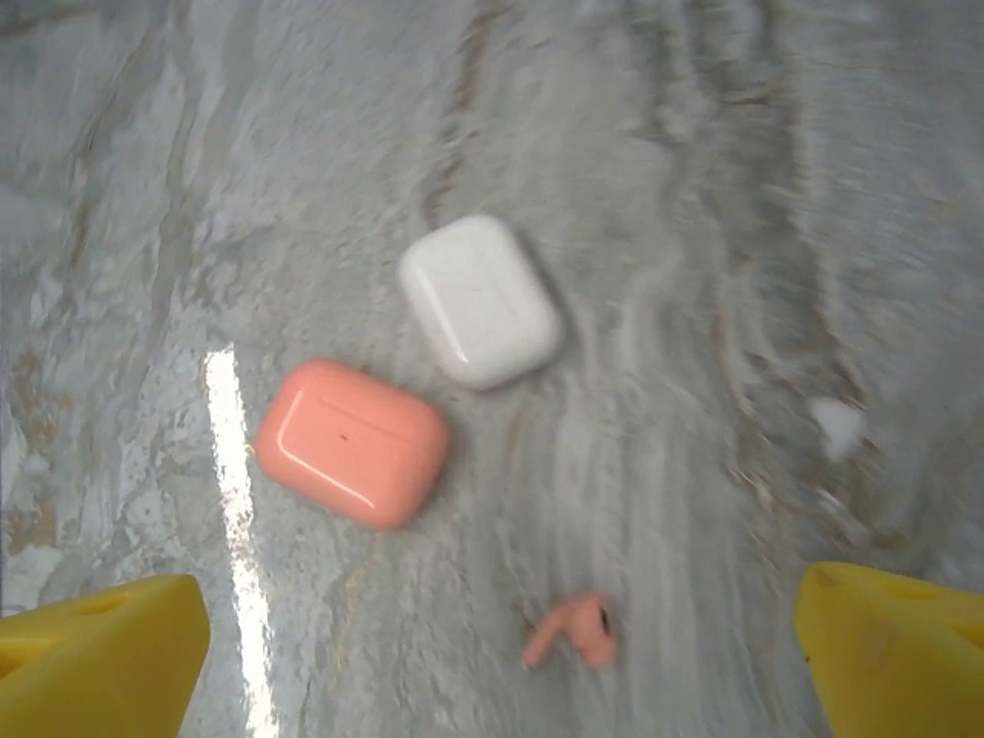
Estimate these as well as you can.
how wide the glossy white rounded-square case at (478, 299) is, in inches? Maybe 1.8 in.
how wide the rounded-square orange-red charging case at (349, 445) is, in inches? Maybe 2.3 in.
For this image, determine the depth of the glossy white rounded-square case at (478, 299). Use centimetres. About 20.1 cm from the camera.
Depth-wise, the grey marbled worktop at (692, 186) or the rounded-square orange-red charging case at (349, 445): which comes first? The rounded-square orange-red charging case sits closer.
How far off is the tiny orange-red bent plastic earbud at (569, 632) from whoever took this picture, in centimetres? 18.5 cm or so.
